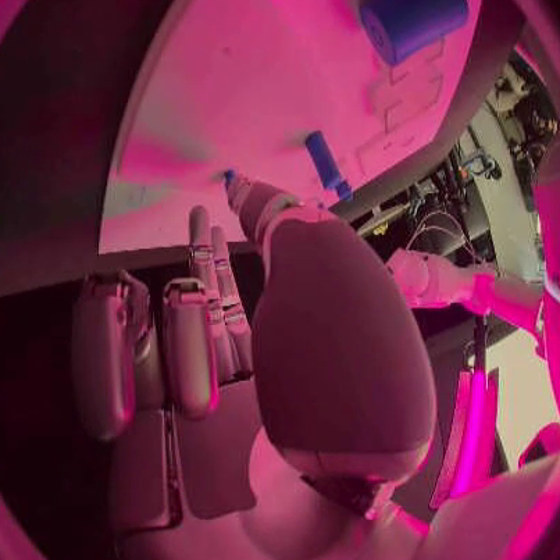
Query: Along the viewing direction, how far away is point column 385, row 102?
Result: 116 mm
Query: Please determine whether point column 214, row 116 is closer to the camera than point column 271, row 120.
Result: yes
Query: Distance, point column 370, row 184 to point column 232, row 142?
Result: 355 mm
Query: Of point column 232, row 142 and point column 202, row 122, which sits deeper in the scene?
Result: point column 232, row 142
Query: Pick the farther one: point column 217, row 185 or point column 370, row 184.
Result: point column 370, row 184
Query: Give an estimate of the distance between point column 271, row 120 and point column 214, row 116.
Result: 44 mm
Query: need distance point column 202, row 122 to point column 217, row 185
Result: 67 mm
